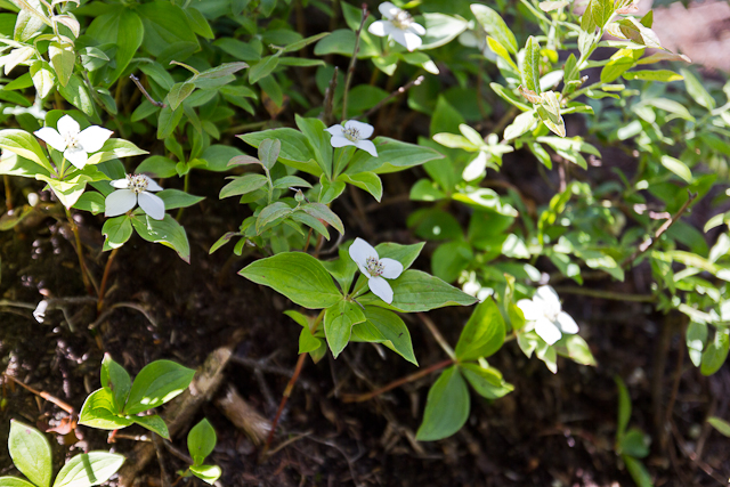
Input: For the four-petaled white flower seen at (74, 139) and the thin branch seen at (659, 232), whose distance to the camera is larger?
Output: thin branch
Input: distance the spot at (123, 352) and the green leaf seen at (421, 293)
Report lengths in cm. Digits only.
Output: 14.8
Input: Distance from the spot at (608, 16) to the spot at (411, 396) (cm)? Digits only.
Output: 22.4
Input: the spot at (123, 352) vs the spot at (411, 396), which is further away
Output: spot at (411, 396)
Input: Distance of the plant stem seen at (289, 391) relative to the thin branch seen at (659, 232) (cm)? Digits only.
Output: 21.5
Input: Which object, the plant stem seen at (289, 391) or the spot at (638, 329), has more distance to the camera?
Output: spot at (638, 329)
